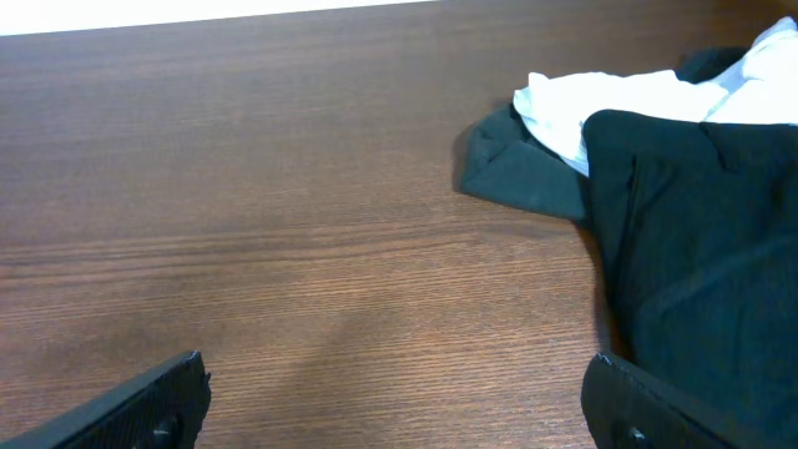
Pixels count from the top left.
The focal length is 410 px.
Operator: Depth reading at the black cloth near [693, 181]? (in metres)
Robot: ~0.272 m
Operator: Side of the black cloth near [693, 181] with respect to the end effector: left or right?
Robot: Right
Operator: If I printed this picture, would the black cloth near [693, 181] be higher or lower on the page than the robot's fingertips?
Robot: Higher
